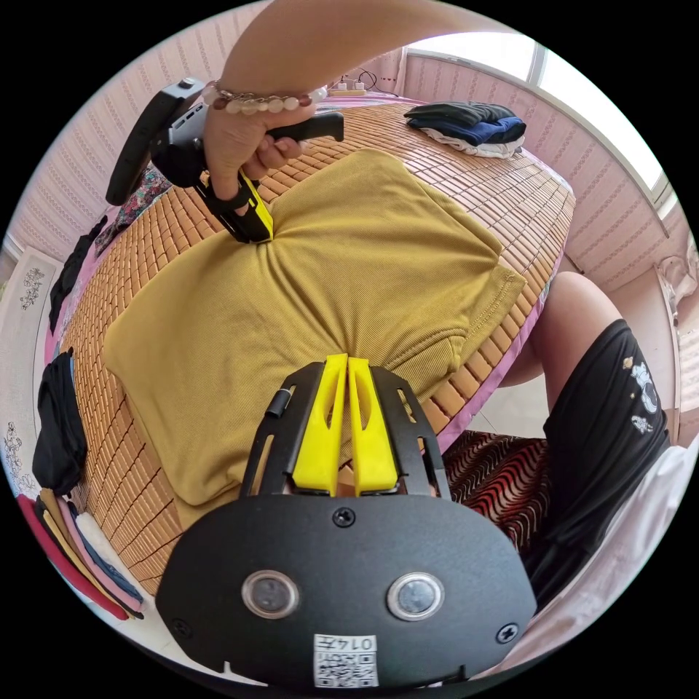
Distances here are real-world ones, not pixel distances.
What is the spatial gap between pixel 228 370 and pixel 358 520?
184mm

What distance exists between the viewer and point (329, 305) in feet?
0.627

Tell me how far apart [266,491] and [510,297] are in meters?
0.272

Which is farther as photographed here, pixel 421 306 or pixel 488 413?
pixel 488 413

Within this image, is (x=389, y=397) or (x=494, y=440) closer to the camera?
(x=389, y=397)

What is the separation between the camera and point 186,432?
158 mm

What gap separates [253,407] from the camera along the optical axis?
17.1cm

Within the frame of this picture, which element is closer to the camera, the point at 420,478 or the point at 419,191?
the point at 420,478

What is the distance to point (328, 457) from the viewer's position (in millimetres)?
68

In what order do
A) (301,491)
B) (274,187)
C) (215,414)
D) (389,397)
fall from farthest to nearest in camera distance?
1. (274,187)
2. (215,414)
3. (389,397)
4. (301,491)

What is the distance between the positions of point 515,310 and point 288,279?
0.268m

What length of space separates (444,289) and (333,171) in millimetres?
209

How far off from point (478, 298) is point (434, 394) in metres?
0.115

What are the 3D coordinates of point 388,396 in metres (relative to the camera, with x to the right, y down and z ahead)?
(0.017, 0.019, 0.094)

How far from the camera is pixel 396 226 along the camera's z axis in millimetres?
196

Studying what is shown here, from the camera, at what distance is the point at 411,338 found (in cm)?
17.8

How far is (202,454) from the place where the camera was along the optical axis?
5.95 inches

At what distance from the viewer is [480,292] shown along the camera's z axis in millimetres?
193

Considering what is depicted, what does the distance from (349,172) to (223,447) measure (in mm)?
342

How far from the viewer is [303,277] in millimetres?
196

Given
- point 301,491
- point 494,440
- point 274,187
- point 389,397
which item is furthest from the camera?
point 494,440

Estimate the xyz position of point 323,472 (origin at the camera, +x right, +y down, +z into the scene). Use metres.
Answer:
(-0.010, 0.040, 0.063)

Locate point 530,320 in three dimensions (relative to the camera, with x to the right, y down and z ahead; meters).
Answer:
(0.258, -0.052, 0.227)
